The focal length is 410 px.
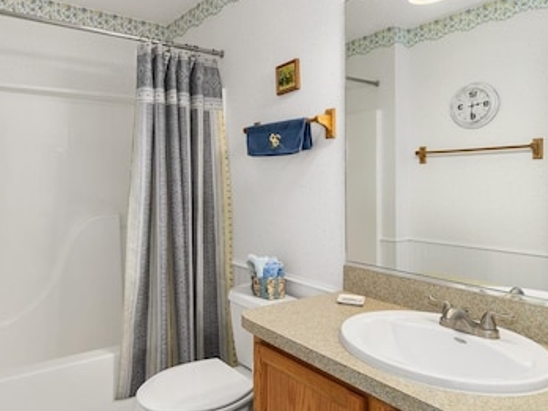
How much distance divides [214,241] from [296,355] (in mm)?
1150

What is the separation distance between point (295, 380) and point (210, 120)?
1472 millimetres

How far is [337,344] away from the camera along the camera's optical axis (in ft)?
3.76

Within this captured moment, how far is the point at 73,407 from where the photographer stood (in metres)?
1.84

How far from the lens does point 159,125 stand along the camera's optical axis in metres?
2.00

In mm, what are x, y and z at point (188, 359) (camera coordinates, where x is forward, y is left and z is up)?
(2097, 464, -799)

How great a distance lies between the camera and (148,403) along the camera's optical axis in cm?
145

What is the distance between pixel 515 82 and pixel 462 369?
2.74ft

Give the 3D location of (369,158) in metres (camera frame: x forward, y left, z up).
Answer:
(1.69, -0.35, 0.19)

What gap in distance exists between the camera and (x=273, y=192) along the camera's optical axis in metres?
2.07

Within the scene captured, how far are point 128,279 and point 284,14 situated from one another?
58.9 inches

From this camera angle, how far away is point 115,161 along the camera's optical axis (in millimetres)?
2641

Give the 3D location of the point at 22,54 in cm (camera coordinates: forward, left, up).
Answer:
(222, 153, 92)

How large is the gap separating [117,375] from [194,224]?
860mm

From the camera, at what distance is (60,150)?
242 cm

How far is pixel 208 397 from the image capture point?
152 cm

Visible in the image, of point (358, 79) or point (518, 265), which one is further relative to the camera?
point (358, 79)

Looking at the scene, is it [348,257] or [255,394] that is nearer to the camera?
[255,394]

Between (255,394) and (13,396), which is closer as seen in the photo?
(255,394)

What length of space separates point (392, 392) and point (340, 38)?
4.37ft

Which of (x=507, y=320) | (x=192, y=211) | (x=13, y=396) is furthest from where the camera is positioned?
(x=192, y=211)

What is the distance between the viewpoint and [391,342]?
1294mm

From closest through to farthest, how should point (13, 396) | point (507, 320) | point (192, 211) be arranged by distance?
point (507, 320), point (13, 396), point (192, 211)
